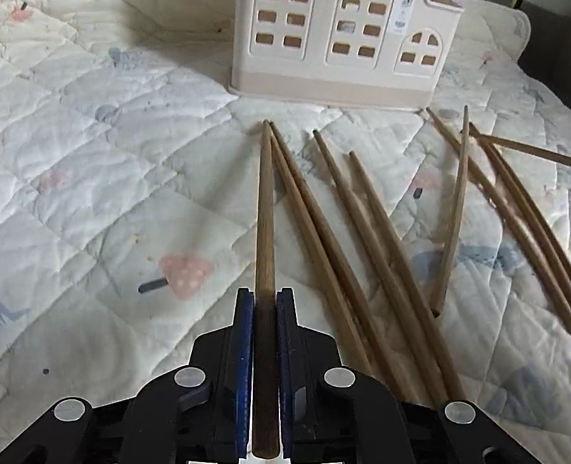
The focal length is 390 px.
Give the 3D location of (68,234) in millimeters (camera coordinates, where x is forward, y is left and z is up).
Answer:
(193, 119, -3)

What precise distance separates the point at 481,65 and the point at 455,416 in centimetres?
55.5

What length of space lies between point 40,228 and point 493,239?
28.3cm

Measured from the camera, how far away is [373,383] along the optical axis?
7.9 cm

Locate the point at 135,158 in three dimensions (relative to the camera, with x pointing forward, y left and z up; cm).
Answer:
(24.2, 9.9, 4.8)

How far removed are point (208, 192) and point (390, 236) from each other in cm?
11.1

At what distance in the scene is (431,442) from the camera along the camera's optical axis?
0.218 ft

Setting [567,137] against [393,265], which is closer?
[393,265]

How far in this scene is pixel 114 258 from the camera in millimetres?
188

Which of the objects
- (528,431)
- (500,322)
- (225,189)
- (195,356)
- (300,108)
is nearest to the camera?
(195,356)

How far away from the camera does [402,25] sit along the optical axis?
0.275 meters

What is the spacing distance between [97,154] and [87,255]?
8.8 centimetres

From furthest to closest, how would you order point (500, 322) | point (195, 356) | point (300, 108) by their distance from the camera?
point (300, 108)
point (500, 322)
point (195, 356)

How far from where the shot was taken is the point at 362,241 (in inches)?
8.68

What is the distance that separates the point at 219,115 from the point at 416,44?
17.7cm

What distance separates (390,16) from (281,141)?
136 mm

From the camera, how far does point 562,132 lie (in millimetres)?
376

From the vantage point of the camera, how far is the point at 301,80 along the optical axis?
0.308 meters

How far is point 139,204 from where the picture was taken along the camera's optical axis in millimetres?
216

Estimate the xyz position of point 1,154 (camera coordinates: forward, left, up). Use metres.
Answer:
(0.226, 0.207, 0.053)

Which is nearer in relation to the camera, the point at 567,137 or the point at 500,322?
the point at 500,322

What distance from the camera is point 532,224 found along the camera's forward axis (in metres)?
0.252

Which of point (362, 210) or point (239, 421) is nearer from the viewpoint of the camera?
point (239, 421)
